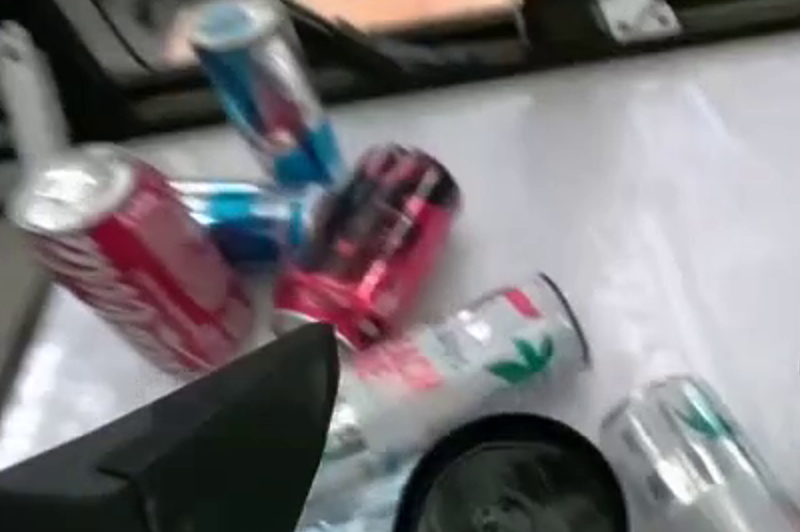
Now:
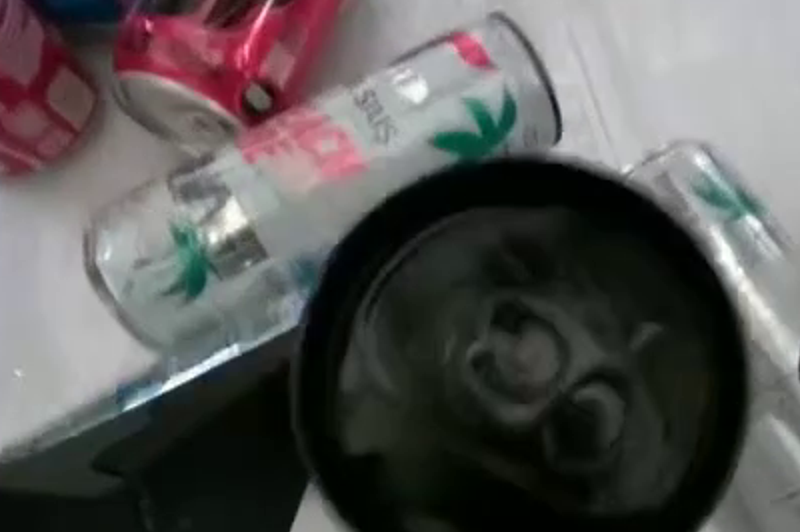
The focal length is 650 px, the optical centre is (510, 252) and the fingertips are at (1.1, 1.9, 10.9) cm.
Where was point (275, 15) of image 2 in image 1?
[384, 271]
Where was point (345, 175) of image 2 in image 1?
[426, 391]
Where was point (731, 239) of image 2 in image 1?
[710, 455]
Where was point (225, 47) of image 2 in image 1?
[349, 294]
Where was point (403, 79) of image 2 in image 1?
[471, 322]
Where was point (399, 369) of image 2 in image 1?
out of view
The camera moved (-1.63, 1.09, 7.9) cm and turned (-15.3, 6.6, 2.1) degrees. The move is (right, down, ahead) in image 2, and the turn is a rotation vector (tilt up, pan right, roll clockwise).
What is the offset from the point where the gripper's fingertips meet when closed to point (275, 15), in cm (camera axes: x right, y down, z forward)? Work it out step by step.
In image 1: (384, 271)
Lens distortion: small
With the camera's turn undone = (384, 271) rotated by (15.3, -6.6, -2.1) degrees = (297, 99)
Disparity in y = 99 - 15 = 84 px
Pixels from centre = 99 - 252 = -153 px
Depth = (focal length * move down - pixels from centre * move ahead) / disparity = (650 * 1.09 - (-153) * 7.9) / 84 = (708.5 - (-1208.7)) / 84 = 1917.2 / 84 = 22.8 cm
Right of the camera = (x - centre x) * depth / focal length = (275 - 510) * 22.8 / 650 = -8.2 cm
Down from the camera = (y - centre y) * depth / focal length = (15 - 252) * 22.8 / 650 = -8.3 cm
Offset = (right, down, depth) - fingertips = (-8.2, -8.3, 22.8) - (1.1, 1.9, 10.9) = (-9.3, -10.2, 11.9) cm
Between the fingers? no
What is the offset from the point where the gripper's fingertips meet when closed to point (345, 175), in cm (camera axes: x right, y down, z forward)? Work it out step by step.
In image 1: (426, 391)
Lens distortion: small
With the camera's turn undone = (426, 391) rotated by (15.3, -6.6, -2.1) degrees = (353, 221)
Disparity in y = 221 - 175 = 46 px
Pixels from centre = 221 - 252 = -31 px
Depth = (focal length * move down - pixels from centre * move ahead) / disparity = (650 * 1.09 - (-31) * 7.9) / 46 = (708.5 - (-244.9)) / 46 = 953.4 / 46 = 20.7 cm
Right of the camera = (x - centre x) * depth / focal length = (345 - 510) * 20.7 / 650 = -5.3 cm
Down from the camera = (y - centre y) * depth / focal length = (175 - 252) * 20.7 / 650 = -2.5 cm
Offset = (right, down, depth) - fingertips = (-5.3, -2.5, 20.7) - (1.1, 1.9, 10.9) = (-6.4, -4.4, 9.8) cm
Between the fingers? no
